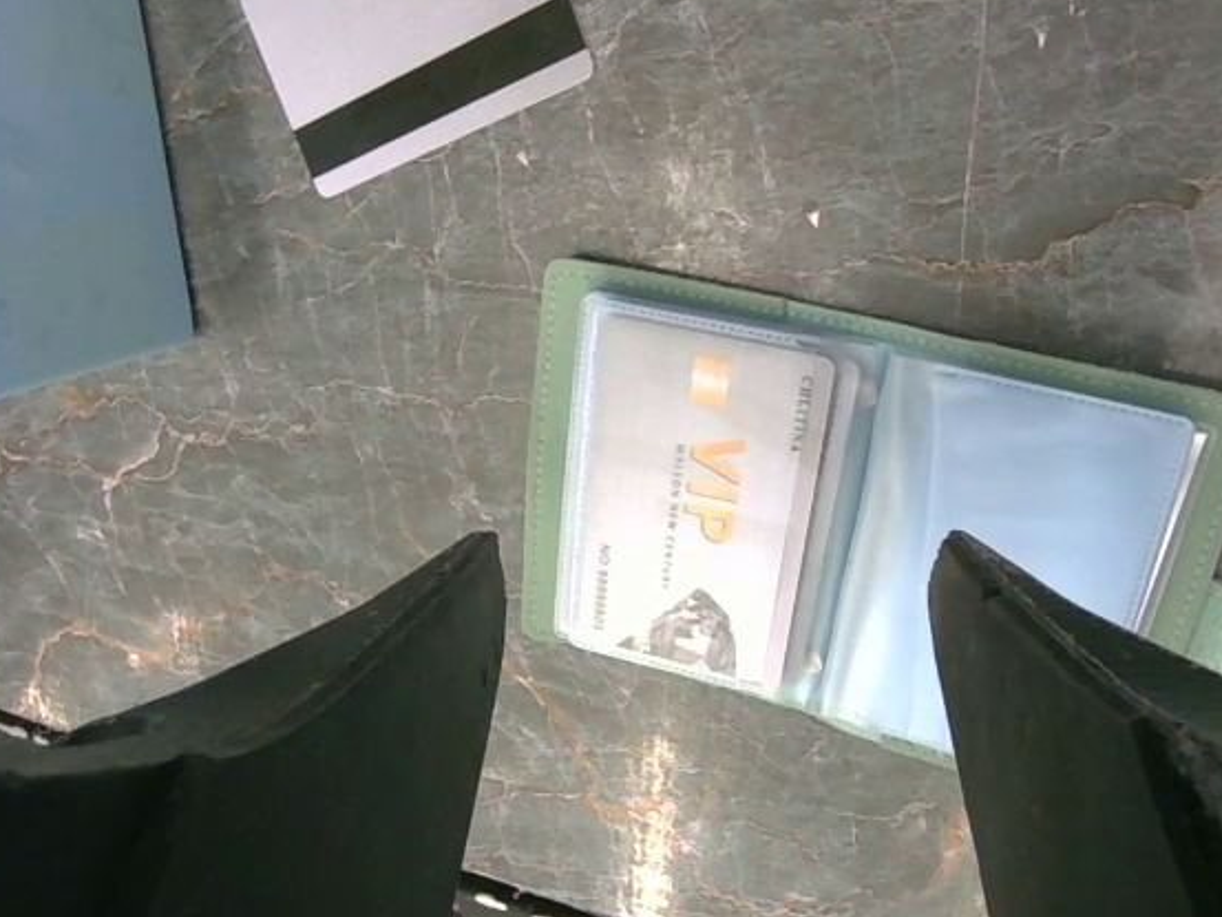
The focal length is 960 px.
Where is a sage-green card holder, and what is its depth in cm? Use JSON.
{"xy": [1072, 460], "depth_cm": 19.8}
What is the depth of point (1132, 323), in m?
0.20
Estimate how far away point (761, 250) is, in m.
0.22
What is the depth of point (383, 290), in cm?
25.1
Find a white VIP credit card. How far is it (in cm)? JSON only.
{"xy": [416, 29], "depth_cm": 22.6}
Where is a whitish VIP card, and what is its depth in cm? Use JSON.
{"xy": [708, 401], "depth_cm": 21.7}
